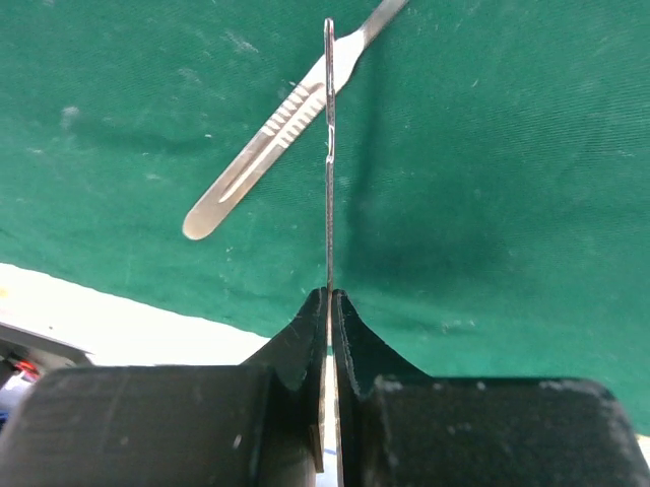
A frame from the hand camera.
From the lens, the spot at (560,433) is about 3.1 centimetres away.
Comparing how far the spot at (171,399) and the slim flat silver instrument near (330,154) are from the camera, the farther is the slim flat silver instrument near (330,154).
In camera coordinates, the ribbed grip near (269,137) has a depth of 12.2 centimetres.
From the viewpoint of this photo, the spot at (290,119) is 11.6 centimetres away.
